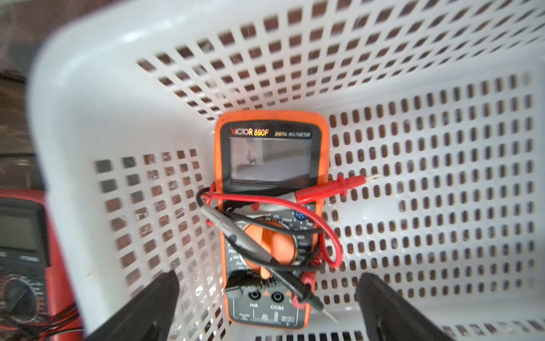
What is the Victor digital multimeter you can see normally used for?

Measuring voltage, current and resistance

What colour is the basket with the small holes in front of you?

White

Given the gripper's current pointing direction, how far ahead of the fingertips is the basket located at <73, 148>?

Still 21 millimetres.

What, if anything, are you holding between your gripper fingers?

I'm not holding anything between my gripper fingers.

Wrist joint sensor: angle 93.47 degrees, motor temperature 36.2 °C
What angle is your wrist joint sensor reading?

93.47 degrees

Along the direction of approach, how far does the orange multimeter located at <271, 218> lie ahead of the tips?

Around 43 millimetres to go.

